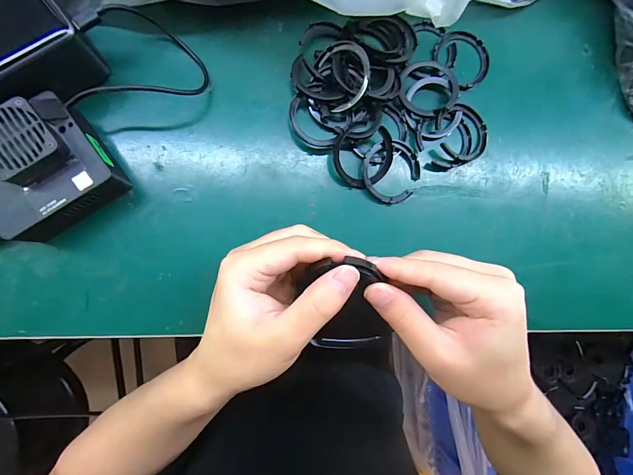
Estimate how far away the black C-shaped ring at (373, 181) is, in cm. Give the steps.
Opposite edges: (392, 143), (392, 204)
Physical size ≈ 5.1 cm
Size in the image = 204 - 143 = 61 px
Focal length ≈ 320 px
Depth = focal length × physical size / size in the image = 320 × 5.1 / 61 = 26.8 cm
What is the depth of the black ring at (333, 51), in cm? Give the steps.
Opposite edges: (334, 44), (353, 106)
Physical size ≈ 5.0 cm
Size in the image = √((353 - 334)² + (106 - 44)²) = 65 px
Depth = focal length × physical size / size in the image = 320 × 5.0 / 65 = 24.6 cm
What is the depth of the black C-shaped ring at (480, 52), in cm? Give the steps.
Opposite edges: (444, 34), (483, 79)
Physical size ≈ 5.2 cm
Size in the image = √((483 - 444)² + (79 - 34)²) = 60 px
Depth = focal length × physical size / size in the image = 320 × 5.2 / 60 = 27.7 cm
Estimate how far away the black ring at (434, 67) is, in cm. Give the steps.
Opposite edges: (399, 90), (459, 90)
Physical size ≈ 5.0 cm
Size in the image = 459 - 399 = 60 px
Depth = focal length × physical size / size in the image = 320 × 5.0 / 60 = 26.7 cm
